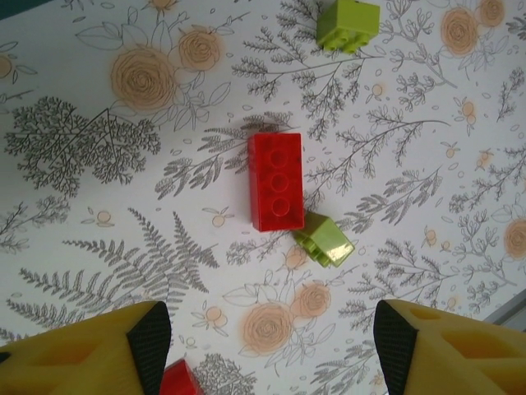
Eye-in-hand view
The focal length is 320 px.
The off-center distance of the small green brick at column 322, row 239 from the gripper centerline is 3.5 cm to the right.
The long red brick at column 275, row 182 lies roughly 12.5 cm from the fingertips.
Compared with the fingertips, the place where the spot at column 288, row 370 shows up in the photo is lower.
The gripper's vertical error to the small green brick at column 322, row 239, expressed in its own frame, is 4.6 cm down.
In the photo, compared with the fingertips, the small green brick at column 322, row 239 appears higher.
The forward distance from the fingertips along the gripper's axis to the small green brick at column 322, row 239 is 11.1 cm.
